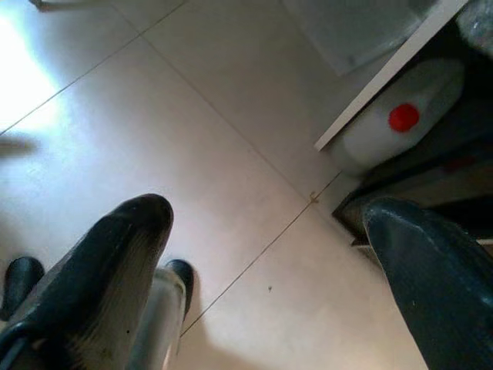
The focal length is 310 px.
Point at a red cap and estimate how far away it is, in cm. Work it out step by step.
Position in the image: (404, 117)
Edge pixels: (394, 108), (412, 126)
Apparent span = sqrt((412 - 394)^2 + (126 - 108)^2) = 25 px
Real span ≈ 4.2 cm
Depth = focal length * real span / apparent span = 310 * 4.2 / 25 = 52.1 cm
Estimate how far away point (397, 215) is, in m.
0.083
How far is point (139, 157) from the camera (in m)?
0.685
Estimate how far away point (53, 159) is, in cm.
66.2
